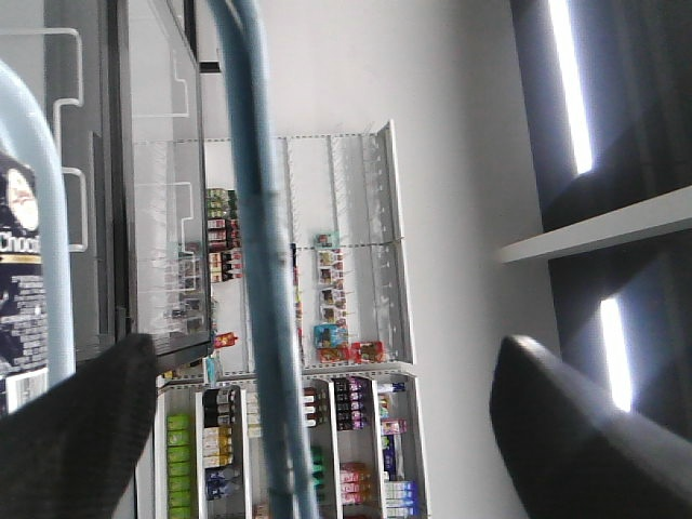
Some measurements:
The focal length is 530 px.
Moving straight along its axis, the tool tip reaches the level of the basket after 11.4 centimeters.
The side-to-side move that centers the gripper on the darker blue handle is 1.5 centimeters left.
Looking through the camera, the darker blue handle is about 10.3 centimeters away.
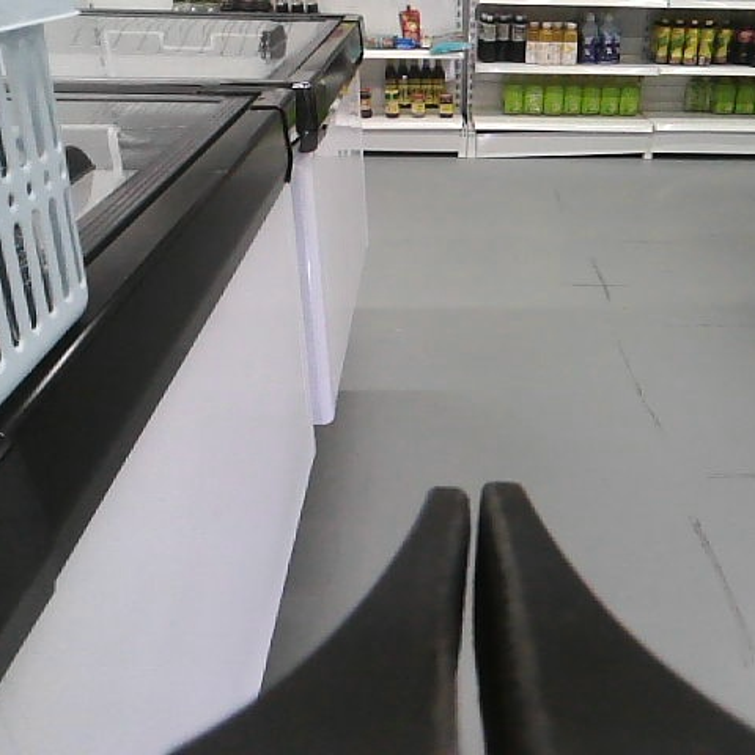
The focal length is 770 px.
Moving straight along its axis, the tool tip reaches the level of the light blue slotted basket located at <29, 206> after 22.6 centimeters.
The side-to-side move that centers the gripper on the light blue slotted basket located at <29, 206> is 18.3 centimeters left.
